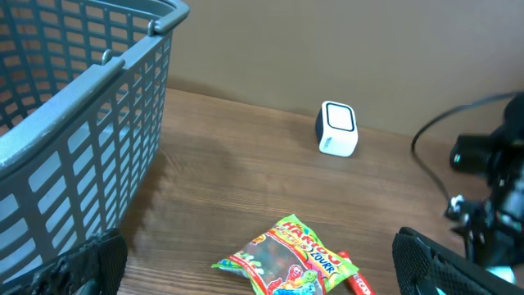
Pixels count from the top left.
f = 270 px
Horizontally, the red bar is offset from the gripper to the right.
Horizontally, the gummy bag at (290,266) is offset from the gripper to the right.
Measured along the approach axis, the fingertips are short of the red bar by 196 millimeters.
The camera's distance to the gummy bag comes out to 358 millimeters.
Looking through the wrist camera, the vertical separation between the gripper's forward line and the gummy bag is 230 millimeters down.
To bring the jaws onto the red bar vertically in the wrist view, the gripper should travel 284 millimeters down.
